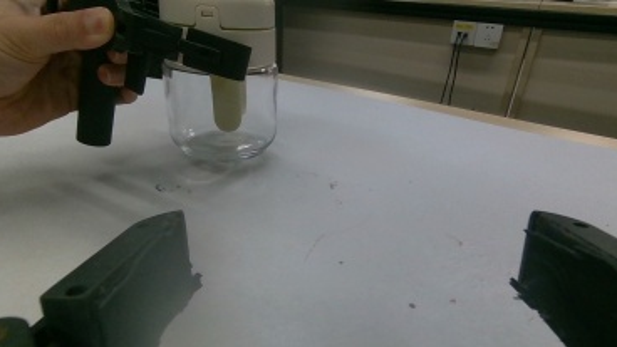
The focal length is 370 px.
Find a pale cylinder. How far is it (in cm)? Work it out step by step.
Location: (228, 101)
Edge pixels: (213, 103), (245, 103)
Apparent size = 245 - 213 = 32 px
Actual size ≈ 2.2 cm
Depth = focal length × actual size / apparent size = 370 × 2.2 / 32 = 25.4 cm
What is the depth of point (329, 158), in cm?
32.4
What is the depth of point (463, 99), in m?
1.438
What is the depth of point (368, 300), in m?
0.186
